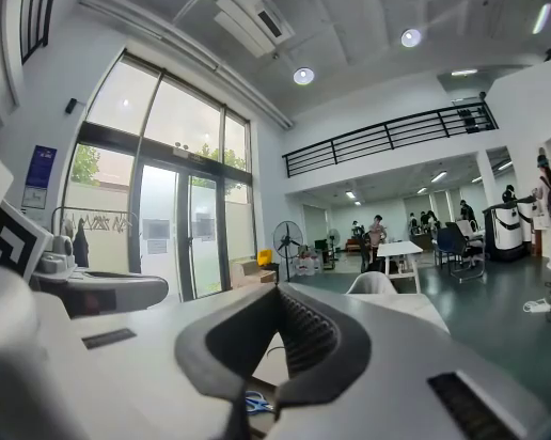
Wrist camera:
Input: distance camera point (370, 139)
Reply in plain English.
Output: Maybe 3.36 m.
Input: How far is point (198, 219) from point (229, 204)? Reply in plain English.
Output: About 0.84 m.
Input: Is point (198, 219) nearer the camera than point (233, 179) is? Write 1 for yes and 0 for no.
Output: 1
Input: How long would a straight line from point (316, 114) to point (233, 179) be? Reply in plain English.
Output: About 3.27 m, straight-line.
